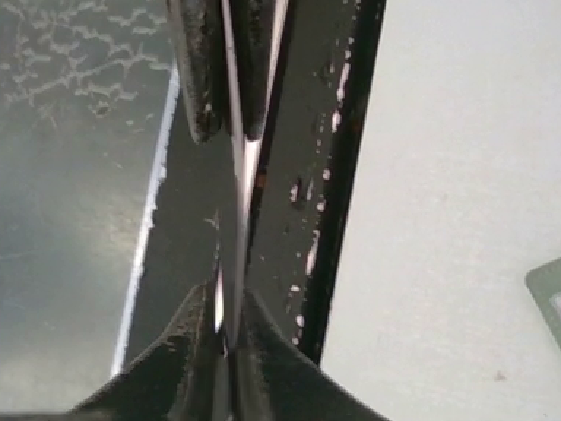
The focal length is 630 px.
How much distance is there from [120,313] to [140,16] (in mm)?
210

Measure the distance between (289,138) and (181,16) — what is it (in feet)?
0.890

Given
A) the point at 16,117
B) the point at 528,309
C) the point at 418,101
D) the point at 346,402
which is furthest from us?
the point at 16,117

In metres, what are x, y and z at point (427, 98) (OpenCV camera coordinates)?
(0.074, -0.057, 0.330)

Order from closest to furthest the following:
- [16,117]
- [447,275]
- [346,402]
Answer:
[346,402] → [447,275] → [16,117]

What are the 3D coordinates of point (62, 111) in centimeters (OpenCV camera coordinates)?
(-16.7, -7.5, 47.0)

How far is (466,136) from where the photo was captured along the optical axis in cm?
31.6

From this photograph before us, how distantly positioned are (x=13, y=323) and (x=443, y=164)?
326 mm

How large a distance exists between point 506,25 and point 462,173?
0.247 ft

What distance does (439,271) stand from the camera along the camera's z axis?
0.309 meters

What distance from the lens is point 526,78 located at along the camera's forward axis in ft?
1.010

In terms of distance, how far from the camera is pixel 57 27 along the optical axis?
494 mm

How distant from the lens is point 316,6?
1.227 feet

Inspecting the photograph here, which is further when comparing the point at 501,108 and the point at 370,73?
the point at 370,73

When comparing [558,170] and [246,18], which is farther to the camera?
[558,170]

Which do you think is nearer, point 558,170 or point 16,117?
point 558,170

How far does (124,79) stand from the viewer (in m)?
0.441

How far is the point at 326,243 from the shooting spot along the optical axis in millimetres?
342

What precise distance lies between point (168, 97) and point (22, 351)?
0.696 feet

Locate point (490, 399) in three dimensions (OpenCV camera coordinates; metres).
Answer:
(0.093, 0.084, 0.286)

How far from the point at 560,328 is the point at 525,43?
0.441ft

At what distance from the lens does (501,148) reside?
0.306 metres

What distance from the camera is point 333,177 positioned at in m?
0.348
